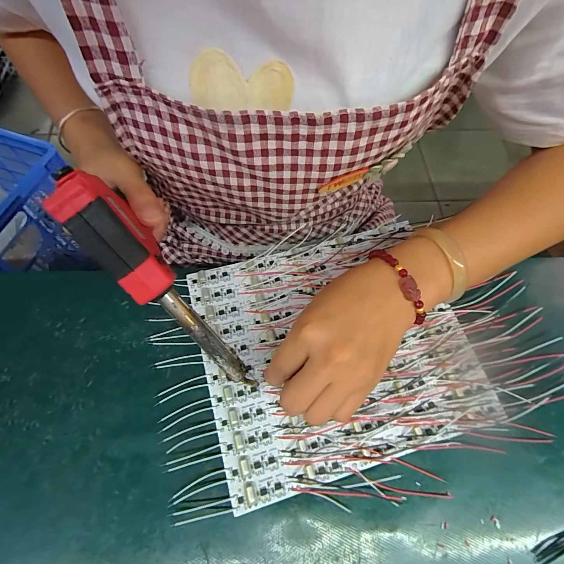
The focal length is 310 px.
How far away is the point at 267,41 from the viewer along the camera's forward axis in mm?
181

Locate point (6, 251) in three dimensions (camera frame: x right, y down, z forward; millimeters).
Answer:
(-621, -70, 701)

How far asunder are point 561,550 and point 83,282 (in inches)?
17.27

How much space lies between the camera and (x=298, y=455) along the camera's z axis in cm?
24.3

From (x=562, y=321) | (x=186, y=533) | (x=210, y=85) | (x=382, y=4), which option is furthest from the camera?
(x=562, y=321)

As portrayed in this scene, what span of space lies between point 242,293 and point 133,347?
105mm

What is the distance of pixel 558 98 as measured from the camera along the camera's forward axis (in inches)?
8.60

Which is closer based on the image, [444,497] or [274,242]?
[444,497]

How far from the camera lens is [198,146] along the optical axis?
0.704 ft

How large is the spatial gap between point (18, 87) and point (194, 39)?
1.65 m

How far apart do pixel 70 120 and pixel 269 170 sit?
20.4 centimetres

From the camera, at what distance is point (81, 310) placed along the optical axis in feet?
0.92

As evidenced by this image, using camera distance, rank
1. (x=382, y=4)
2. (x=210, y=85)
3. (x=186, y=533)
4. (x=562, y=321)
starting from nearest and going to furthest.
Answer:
(x=382, y=4), (x=210, y=85), (x=186, y=533), (x=562, y=321)

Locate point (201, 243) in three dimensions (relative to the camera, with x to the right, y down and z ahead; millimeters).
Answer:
(-99, -47, 381)

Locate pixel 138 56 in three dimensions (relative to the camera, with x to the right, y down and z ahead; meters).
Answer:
(-0.084, -0.131, 0.181)

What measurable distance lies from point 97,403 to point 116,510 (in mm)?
78

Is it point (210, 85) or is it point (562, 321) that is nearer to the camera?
point (210, 85)

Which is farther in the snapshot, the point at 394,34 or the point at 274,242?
the point at 274,242

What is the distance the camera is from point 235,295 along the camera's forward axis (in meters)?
0.29

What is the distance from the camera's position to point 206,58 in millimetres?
190

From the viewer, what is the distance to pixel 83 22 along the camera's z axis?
165 millimetres

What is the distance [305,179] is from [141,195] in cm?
12.2

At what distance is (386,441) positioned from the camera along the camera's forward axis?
251mm
